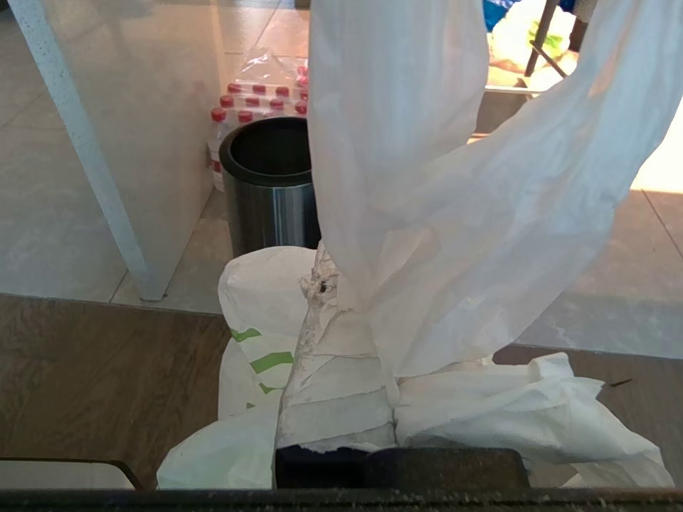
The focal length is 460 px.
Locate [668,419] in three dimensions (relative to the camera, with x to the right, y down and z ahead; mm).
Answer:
(568, 285, 810)

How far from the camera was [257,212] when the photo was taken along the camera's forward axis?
750 mm

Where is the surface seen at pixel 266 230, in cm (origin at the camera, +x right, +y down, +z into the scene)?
(-12.6, -4.2, 76.8)

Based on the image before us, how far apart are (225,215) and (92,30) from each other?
0.529 m

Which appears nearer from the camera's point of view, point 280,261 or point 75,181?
point 280,261

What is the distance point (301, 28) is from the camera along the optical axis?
6.431 feet

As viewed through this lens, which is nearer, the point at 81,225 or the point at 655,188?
the point at 81,225

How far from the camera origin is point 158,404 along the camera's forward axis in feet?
2.518

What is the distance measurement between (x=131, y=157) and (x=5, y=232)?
517 millimetres

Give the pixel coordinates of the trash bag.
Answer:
(445, 234)

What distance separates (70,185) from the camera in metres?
1.169

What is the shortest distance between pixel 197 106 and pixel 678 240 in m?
1.176

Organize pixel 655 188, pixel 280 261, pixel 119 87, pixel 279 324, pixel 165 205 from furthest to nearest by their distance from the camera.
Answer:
pixel 655 188 → pixel 165 205 → pixel 119 87 → pixel 280 261 → pixel 279 324

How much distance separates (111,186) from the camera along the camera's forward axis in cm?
71.5

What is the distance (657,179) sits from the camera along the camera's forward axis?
1304mm

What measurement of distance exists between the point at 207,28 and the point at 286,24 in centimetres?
106.8

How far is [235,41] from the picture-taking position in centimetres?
184.4

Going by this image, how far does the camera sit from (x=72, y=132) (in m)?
0.648
